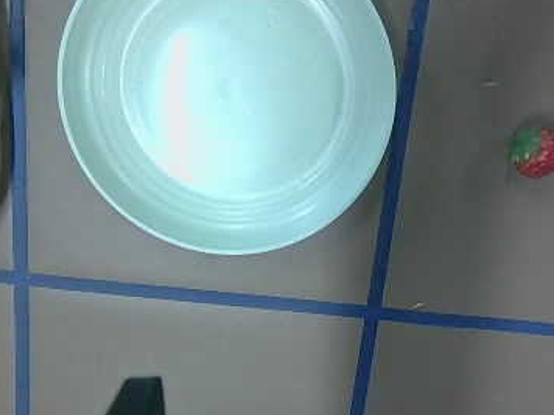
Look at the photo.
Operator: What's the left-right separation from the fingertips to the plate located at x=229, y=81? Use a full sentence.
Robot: The TCP must translate sideways to align with the plate, by 8 centimetres left.
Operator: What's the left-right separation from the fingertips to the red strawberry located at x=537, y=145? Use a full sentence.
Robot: The TCP must translate sideways to align with the red strawberry located at x=537, y=145, by 11 centimetres right.
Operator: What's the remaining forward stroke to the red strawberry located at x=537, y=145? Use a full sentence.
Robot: Ignoring sideways offset, the red strawberry located at x=537, y=145 is ahead of the fingertips along the gripper's pointing direction by 29 centimetres.
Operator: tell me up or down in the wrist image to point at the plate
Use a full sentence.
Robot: In the wrist camera frame, the gripper points at the plate by going up.
